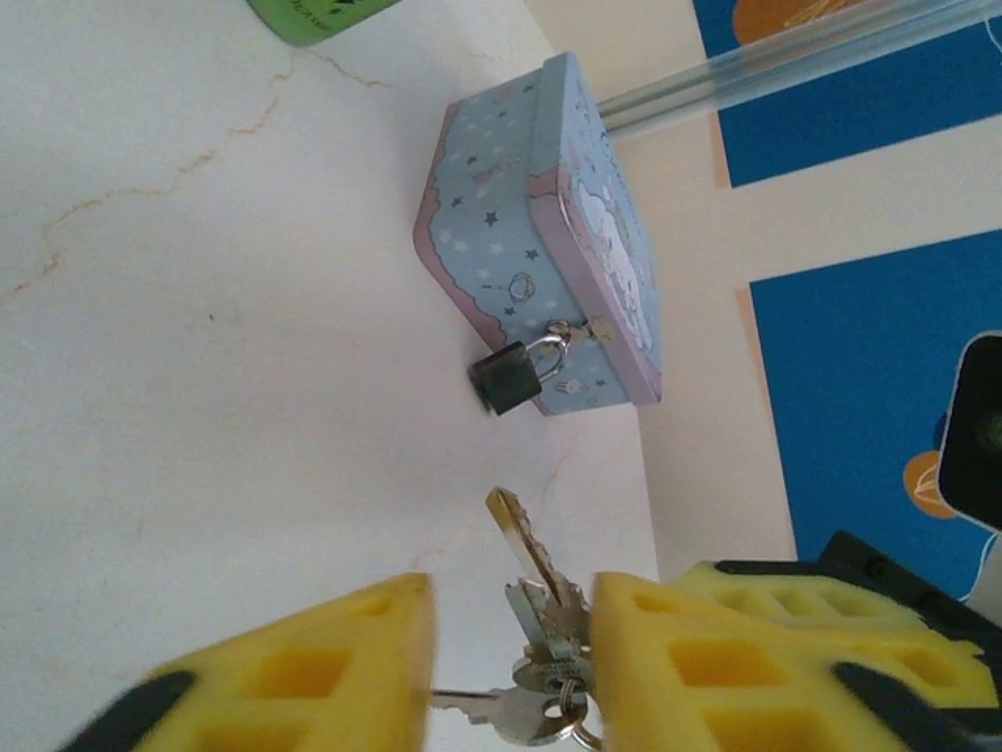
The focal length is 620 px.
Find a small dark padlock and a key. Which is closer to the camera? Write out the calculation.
Small dark padlock: pixel (506, 379), depth ≈ 31.9 cm
Key: pixel (523, 716), depth ≈ 10.1 cm
Comparison: 10.1 < 31.9
Closer to the camera: key
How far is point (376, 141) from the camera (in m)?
0.279
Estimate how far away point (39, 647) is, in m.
0.128
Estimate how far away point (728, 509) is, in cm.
63.8
